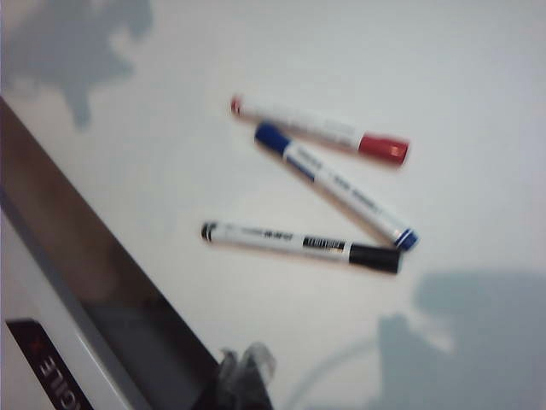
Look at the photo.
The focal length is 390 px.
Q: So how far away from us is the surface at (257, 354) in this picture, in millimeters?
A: The camera is 271 millimeters from the surface at (257, 354).
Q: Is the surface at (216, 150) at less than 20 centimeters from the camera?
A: no
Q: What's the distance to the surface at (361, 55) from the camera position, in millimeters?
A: I'd estimate 311 millimeters.
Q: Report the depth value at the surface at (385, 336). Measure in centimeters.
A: 25.2 centimeters or so.
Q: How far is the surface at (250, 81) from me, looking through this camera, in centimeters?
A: Approximately 33.3 centimeters.
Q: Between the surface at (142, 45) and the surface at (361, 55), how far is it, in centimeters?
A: I'd say 21.4 centimeters.
